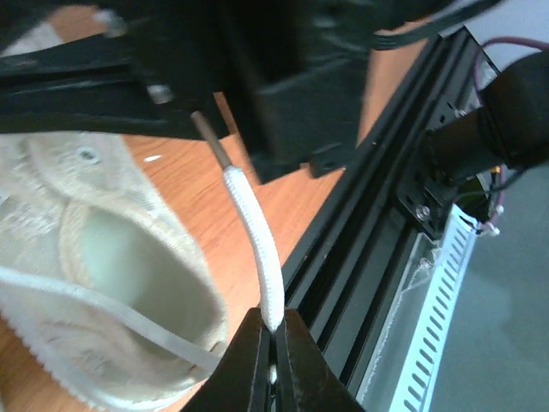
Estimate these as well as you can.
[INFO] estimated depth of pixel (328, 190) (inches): 11.3
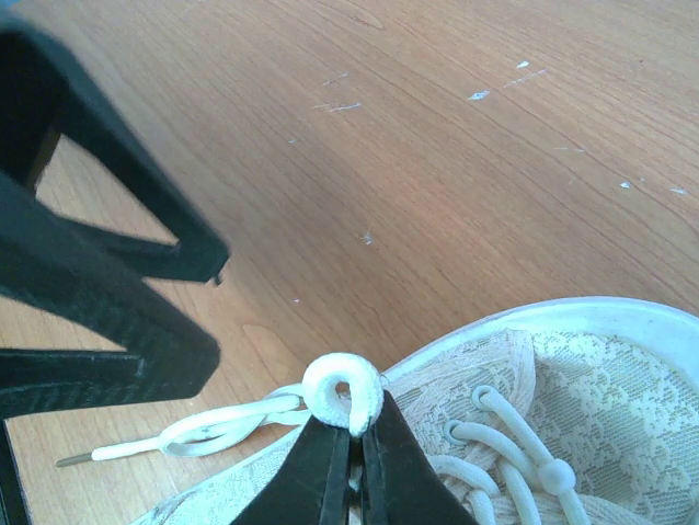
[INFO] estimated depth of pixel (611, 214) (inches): 8.5
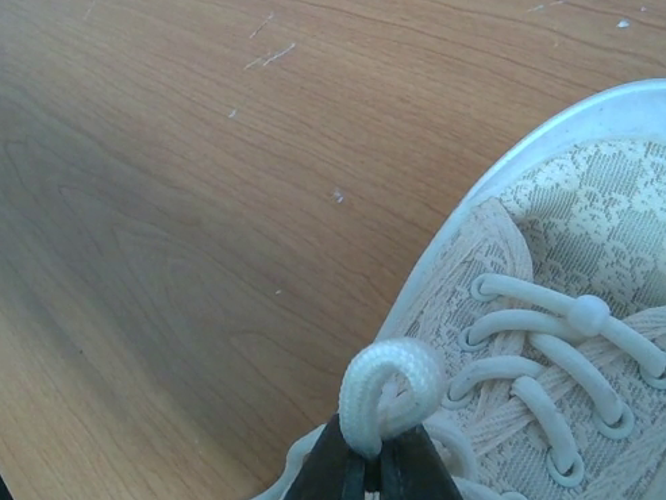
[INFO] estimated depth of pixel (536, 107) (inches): 8.3
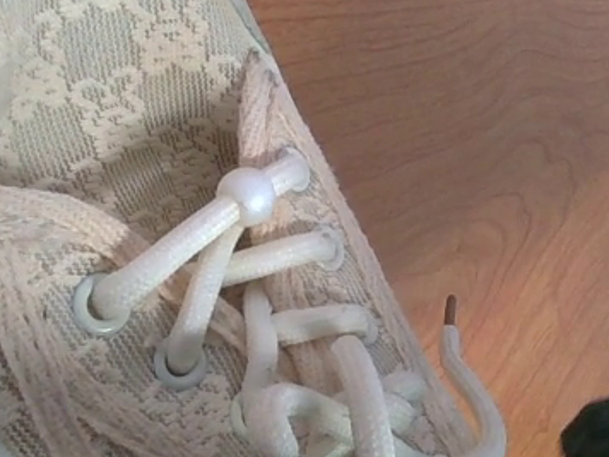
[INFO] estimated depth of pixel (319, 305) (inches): 4.8
